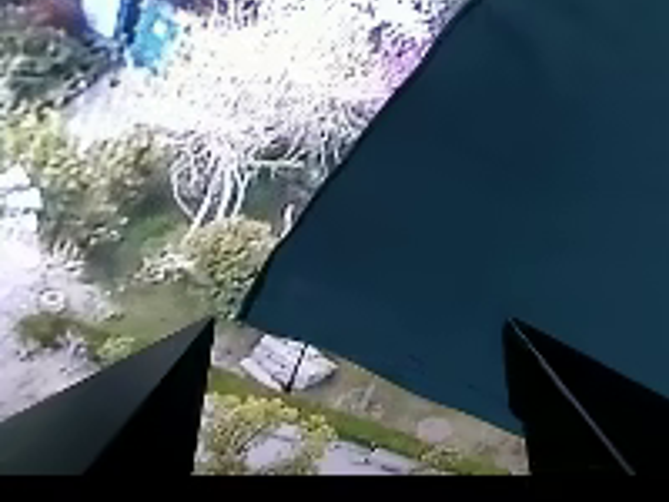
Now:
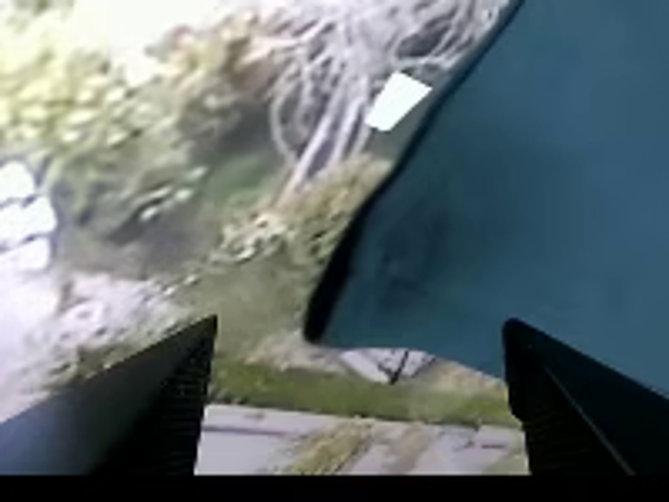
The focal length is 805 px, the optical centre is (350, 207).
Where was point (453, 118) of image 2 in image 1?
[341, 203]
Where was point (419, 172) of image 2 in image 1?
[322, 234]
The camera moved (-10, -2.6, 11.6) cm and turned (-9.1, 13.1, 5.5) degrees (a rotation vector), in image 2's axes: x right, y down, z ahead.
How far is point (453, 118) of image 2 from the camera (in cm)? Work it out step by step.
Same point in image 1: (341, 203)
Lens distortion: small
With the camera's turn undone = (341, 203) rotated by (9.1, -13.1, -5.5) degrees = (145, 82)
Parallax in x = 145 - 453 = -308 px
Pixels from centre = 145 - 350 = -205 px
Depth = (focal length · move right - pixels from centre · move ahead) / parallax = (805 · (-10) - (-205) · 11.6) / (-308) = (-8050 - (-2378)) / (-308) = -5672 / (-308) = 18.4 cm
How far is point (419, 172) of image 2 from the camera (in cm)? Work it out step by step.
Same point in image 1: (322, 234)
Lens distortion: small
With the camera's turn undone = (322, 234) rotated by (9.1, -13.1, -5.5) degrees = (128, 116)
Parallax in x = 128 - 419 = -291 px
Pixels from centre = 128 - 350 = -222 px
Depth = (focal length · move right - pixels from centre · move ahead) / parallax = (805 · (-10) - (-222) · 11.6) / (-291) = (-8050 - (-2575.2)) / (-291) = -5474.8 / (-291) = 18.8 cm
